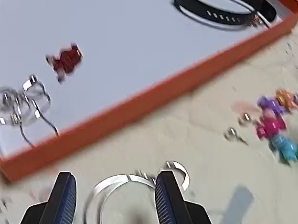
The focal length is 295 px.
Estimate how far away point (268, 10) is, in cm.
24.8
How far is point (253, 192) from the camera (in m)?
0.160
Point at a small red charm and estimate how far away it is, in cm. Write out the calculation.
Position in the image: (66, 61)
Opposite edges: (53, 69), (81, 53)
Apparent size = √((81 − 53)² + (69 − 53)²) = 32 px
Physical size ≈ 2.4 cm
Depth = focal length × physical size ÷ apparent size = 295 × 2.4 ÷ 32 = 22.1 cm
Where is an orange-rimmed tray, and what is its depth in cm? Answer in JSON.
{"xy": [216, 58], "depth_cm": 18.8}
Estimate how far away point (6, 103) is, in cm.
18.9
